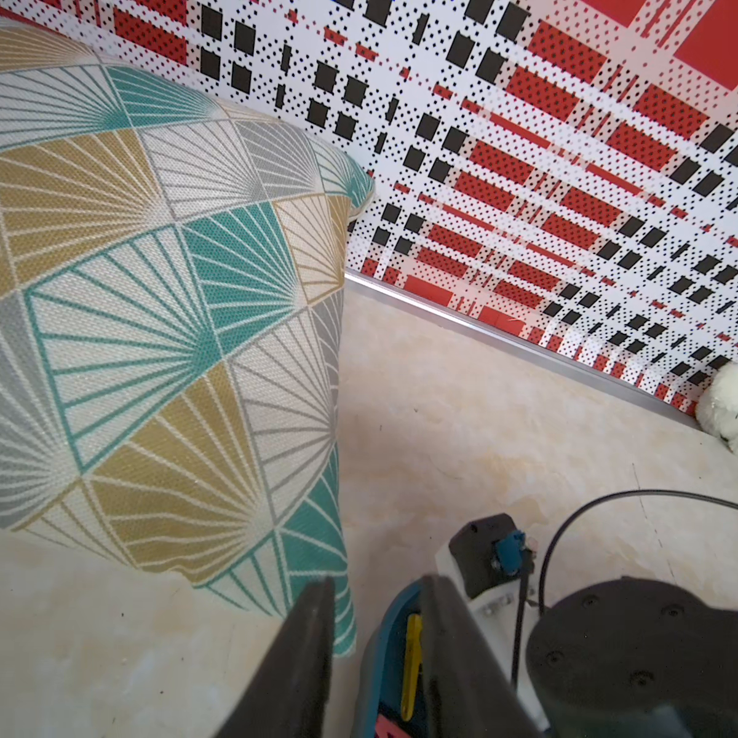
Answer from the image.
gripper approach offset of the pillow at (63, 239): 12.4 cm.
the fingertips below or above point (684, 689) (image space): Above.
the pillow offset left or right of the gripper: Left by 13.7 cm.
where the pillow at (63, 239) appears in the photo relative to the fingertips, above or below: Above.
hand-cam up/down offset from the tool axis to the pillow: Up by 5.2 cm.
